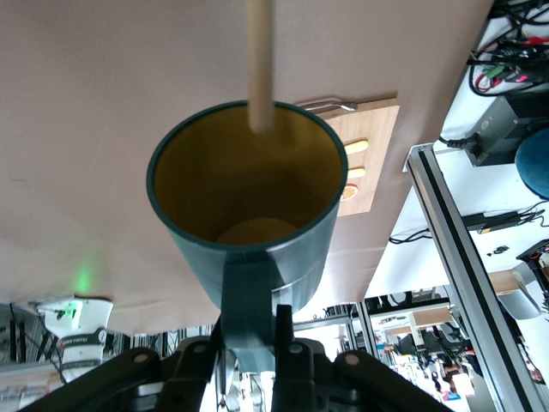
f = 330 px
- How far back from the lens is point 236,315 in cm? Digits only.
= 11.3
- Give the depth of point 129,178 relative to the camera. Report lengths in cm. Digits only.
= 56.3
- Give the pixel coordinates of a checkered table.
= checkered table not found
- Locate the cup and estimate the distance from the camera (cm).
= 244,219, 21.8 centimeters
